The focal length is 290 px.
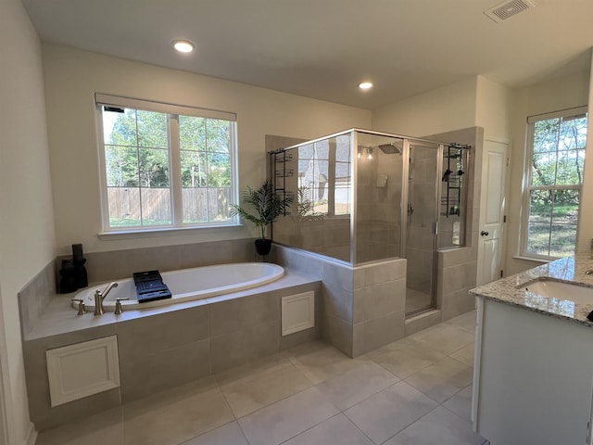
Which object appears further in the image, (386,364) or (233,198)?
(233,198)

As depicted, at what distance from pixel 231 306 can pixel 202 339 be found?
305 mm

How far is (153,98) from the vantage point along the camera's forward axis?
2.83 m

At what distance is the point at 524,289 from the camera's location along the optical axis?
1474 millimetres

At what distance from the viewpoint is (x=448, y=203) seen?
10.9ft

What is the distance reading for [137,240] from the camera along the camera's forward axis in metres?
2.88

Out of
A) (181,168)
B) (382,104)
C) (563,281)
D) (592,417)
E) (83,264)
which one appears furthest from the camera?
(382,104)

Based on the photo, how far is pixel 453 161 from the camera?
3.27 meters

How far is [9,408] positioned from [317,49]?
3.08 m

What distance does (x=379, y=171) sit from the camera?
120 inches

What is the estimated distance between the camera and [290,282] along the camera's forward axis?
267 cm

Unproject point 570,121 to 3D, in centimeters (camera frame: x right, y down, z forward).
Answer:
(301, -111, 318)

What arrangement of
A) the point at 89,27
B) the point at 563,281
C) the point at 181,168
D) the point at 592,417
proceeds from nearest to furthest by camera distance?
1. the point at 592,417
2. the point at 563,281
3. the point at 89,27
4. the point at 181,168

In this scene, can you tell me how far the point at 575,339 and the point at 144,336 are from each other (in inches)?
90.5

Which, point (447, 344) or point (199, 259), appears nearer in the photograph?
point (447, 344)

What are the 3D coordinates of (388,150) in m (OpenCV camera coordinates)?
(0.96, -0.75, 3.01)

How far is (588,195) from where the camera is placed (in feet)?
8.55

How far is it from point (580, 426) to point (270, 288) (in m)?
1.92

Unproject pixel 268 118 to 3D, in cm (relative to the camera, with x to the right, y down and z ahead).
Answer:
(-34, -125, 348)

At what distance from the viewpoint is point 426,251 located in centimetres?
324

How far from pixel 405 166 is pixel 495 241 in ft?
5.77

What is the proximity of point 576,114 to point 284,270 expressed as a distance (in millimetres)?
3552

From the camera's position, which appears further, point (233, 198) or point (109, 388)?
point (233, 198)
